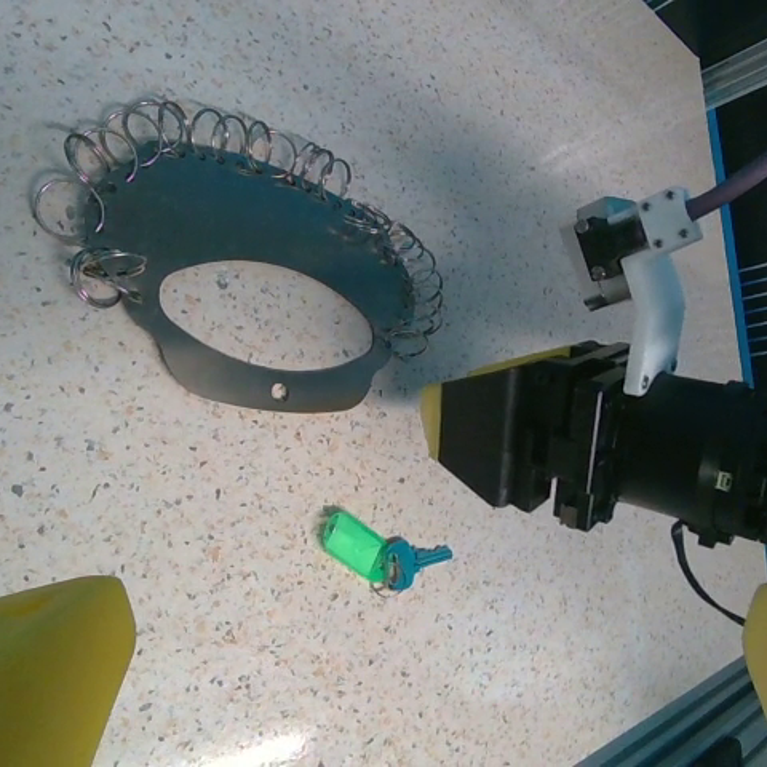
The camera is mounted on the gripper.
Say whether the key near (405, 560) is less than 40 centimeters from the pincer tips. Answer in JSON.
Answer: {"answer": true}
